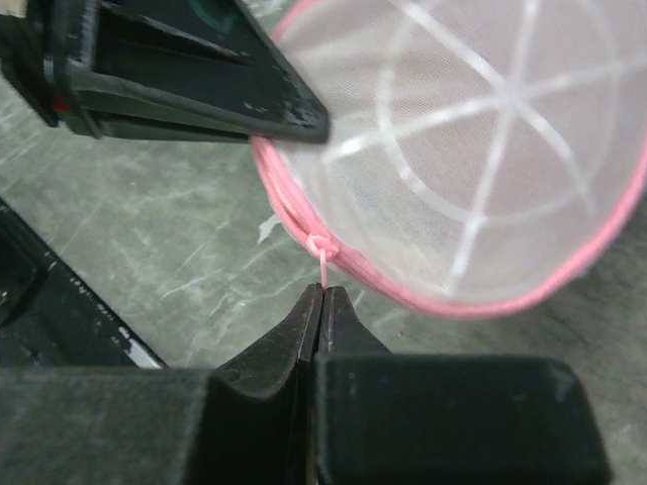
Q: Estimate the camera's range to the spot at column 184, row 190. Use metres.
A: 0.329 metres.
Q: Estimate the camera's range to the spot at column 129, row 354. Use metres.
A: 0.310 metres.
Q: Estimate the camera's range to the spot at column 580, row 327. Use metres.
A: 0.221 metres.
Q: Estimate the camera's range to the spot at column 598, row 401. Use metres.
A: 0.211 metres.
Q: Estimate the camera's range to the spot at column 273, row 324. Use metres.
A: 0.280 metres.
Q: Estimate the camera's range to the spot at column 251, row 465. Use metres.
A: 0.049 metres.
